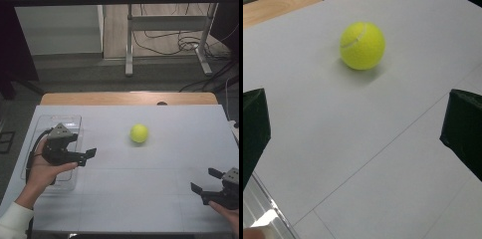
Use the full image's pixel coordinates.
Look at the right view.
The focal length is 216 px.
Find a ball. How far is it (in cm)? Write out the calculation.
Location: (361, 45)
Edge pixels: (362, 22), (362, 70)
Size in the image = 70 - 22 = 48 px
Physical size: about 6.4 cm
Depth = focal length * physical size / size in the image = 216 * 6.4 / 48 = 28.8 cm
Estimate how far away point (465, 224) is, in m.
0.224
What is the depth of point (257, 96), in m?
0.090
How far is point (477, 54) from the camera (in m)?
0.396
